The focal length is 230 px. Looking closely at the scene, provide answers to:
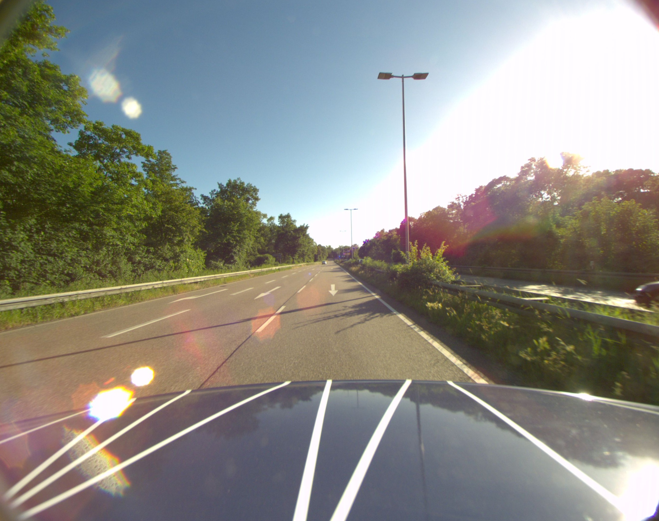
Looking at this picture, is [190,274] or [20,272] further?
[190,274]

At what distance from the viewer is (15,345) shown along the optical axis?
211 inches

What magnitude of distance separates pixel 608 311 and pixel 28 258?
21.5 m

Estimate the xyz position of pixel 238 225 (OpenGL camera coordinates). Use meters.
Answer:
(-10.69, 4.05, -27.38)

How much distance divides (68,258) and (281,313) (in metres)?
11.8

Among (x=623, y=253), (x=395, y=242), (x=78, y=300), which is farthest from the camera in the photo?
(x=395, y=242)

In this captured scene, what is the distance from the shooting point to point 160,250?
18041mm

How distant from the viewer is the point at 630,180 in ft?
158

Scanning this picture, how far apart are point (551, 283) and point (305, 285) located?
1475 cm

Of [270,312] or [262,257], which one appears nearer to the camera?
[270,312]

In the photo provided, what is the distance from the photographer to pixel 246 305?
9183 millimetres

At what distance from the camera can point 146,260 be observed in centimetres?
1682

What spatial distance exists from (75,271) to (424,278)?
53.1 feet

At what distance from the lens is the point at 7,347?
17.4 feet

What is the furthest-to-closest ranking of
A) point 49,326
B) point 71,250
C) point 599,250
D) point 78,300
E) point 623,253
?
point 599,250 > point 623,253 > point 71,250 > point 78,300 > point 49,326

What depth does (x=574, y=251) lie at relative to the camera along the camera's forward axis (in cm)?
1686

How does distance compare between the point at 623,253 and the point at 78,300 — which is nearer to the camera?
the point at 78,300

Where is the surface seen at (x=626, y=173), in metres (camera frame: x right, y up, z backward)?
(62.60, 18.19, -49.81)

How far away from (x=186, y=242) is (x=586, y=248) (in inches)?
1244

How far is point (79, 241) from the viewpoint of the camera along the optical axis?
15.2 metres

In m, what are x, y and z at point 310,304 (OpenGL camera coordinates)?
(-0.73, -1.69, -8.92)

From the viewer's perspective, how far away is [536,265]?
65.3 feet

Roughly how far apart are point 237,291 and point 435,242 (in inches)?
1516
